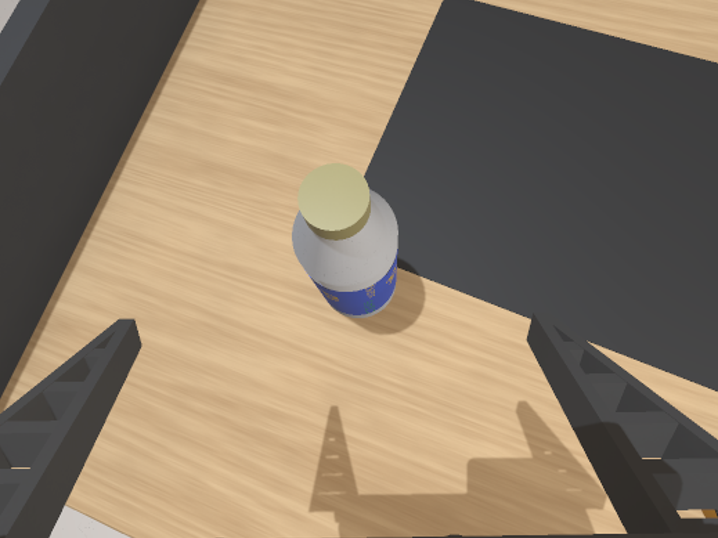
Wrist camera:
(1) Depth of the bottle located at (345, 248) from the viewer, in millimeters? A rough figure will do. Just the number.
Solution: 217
(2) is the camera less than 200 millimeters away from the spot at pixel (457, 188)
Return a boolean.
Solution: False
(3) How far away does the spot at pixel (697, 335) sit from the point where this was shot, in millimeters? A rough figure will do. Just the number.
Solution: 331
(4) Seen from the camera, which is farther off, the spot at pixel (500, 346) or the spot at pixel (443, 80)?
Solution: spot at pixel (443, 80)
(5) Is the spot at pixel (443, 451) less than 130 millimeters from the camera? Return a boolean.
Solution: False
